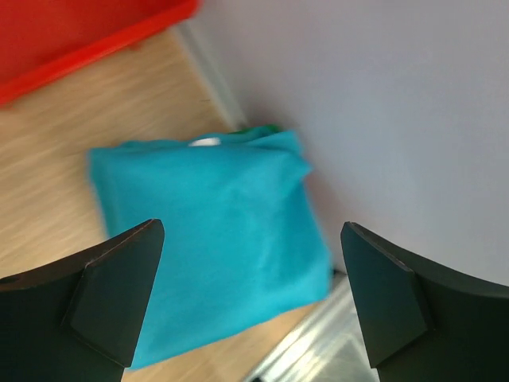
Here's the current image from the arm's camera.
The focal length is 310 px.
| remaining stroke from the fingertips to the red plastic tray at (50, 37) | 26 cm |
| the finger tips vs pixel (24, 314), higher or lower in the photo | higher |
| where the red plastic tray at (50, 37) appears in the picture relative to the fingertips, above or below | above |
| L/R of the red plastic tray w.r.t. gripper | left |
